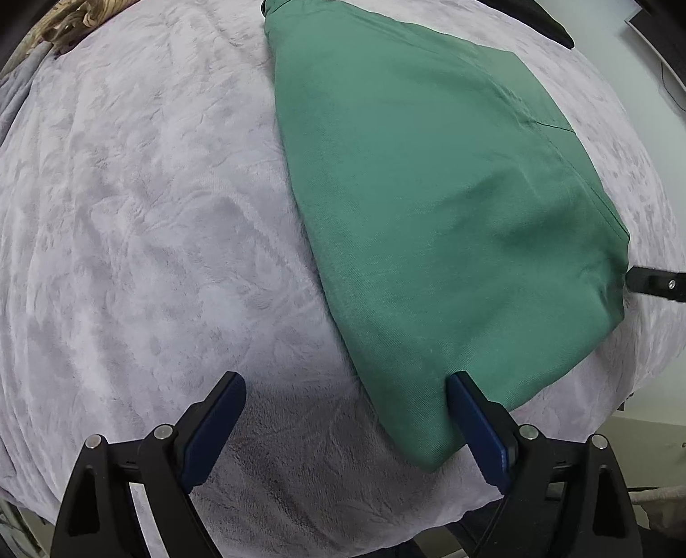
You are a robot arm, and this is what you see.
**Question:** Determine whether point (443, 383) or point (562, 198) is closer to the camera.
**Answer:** point (443, 383)

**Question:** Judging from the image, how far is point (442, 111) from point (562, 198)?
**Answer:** 97 millimeters

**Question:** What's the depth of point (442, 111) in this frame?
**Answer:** 136 millimeters

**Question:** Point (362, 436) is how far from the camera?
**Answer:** 129 millimeters

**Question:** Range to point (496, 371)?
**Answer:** 115 millimeters

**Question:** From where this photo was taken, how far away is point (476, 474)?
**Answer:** 133 millimeters

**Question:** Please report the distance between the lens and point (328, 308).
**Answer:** 142 millimeters

